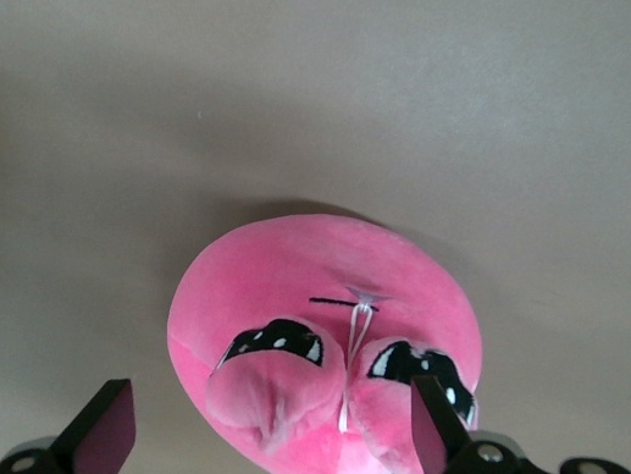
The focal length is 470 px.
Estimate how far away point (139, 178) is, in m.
0.341
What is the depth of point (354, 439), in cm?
21.9
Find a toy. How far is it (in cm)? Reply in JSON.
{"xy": [303, 376], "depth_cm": 19.8}
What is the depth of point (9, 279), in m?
0.368
